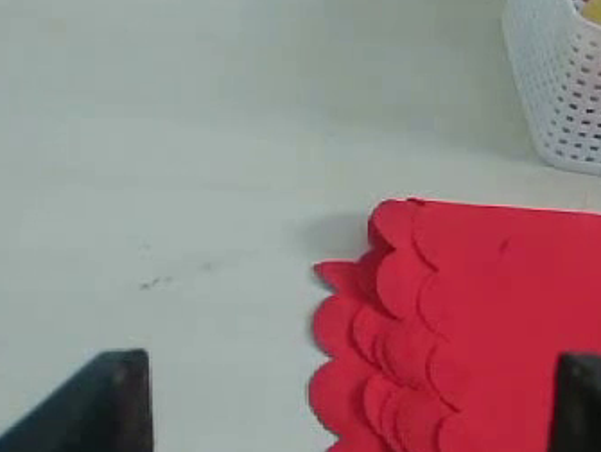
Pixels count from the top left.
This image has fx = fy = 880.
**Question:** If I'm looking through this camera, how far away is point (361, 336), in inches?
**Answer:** 14.3 in

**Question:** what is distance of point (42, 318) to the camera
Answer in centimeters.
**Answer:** 35.5 cm

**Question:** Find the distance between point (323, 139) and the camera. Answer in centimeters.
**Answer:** 47.8 cm

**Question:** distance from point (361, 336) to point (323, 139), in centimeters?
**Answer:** 14.7 cm

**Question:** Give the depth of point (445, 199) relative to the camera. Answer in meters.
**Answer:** 0.450 m

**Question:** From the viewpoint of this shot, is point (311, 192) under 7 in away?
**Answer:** no

